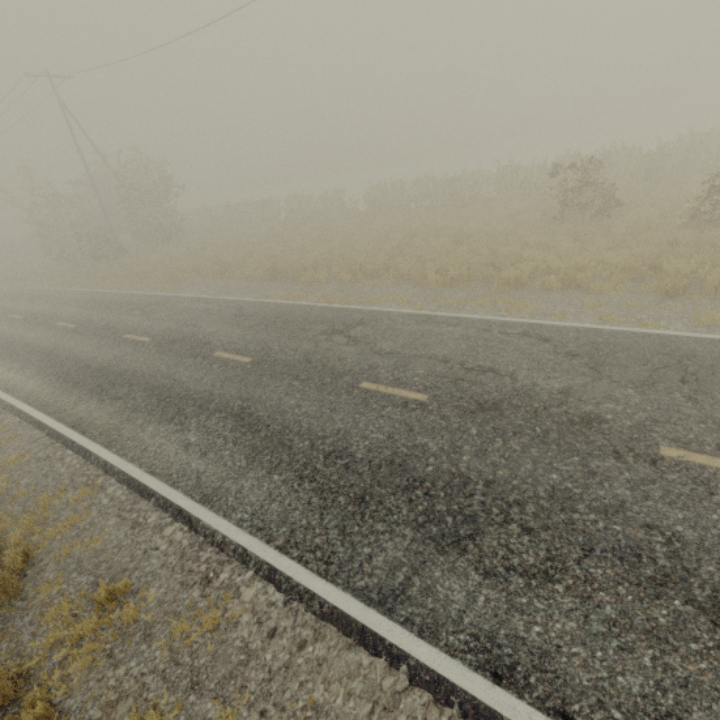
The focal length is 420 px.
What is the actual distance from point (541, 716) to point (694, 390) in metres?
5.21

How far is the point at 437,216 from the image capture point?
20.9 m

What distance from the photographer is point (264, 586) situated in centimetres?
524

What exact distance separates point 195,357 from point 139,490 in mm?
4764

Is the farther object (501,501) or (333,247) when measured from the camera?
(333,247)

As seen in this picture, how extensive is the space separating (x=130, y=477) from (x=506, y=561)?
6514 millimetres

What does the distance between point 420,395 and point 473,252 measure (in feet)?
31.9

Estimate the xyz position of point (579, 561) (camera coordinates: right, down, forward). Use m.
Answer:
(2.36, 2.15, 4.45)

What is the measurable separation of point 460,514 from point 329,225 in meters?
21.6

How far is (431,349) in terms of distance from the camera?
9.10m

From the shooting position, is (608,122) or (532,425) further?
(608,122)

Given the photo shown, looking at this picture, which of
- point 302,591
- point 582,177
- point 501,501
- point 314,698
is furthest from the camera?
point 582,177

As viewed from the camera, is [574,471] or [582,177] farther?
[582,177]

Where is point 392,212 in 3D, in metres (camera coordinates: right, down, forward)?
(1.78, -8.06, 22.73)

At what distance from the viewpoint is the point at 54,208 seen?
3144 centimetres

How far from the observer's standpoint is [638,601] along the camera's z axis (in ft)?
13.1

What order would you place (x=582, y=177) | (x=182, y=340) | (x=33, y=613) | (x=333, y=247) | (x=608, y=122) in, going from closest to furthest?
(x=33, y=613), (x=182, y=340), (x=582, y=177), (x=333, y=247), (x=608, y=122)

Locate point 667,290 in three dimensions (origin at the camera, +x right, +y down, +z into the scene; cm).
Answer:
(698, -158, 940)

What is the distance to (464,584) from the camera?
453 centimetres

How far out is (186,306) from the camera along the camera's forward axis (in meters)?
16.1
